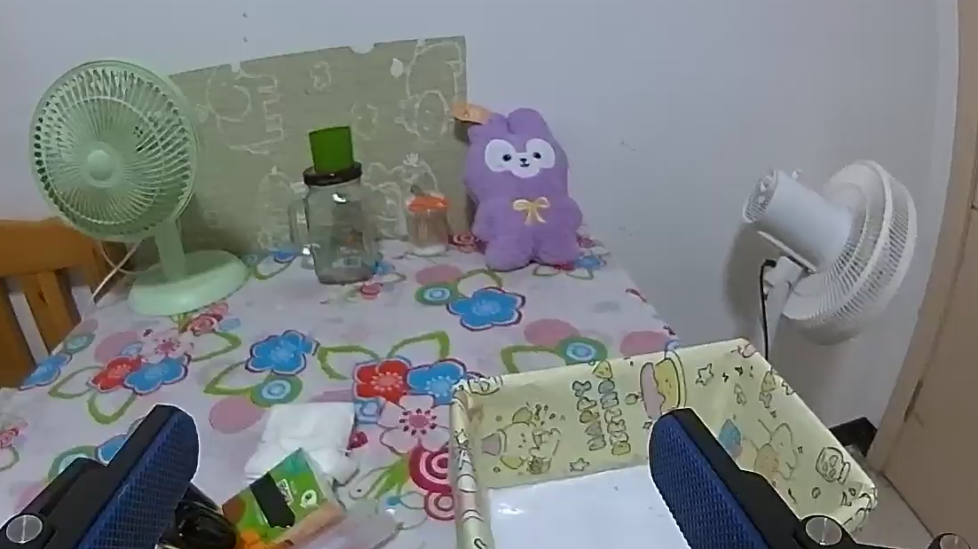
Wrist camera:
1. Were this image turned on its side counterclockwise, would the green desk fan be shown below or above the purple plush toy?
below
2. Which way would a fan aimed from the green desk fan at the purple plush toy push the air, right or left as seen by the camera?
right
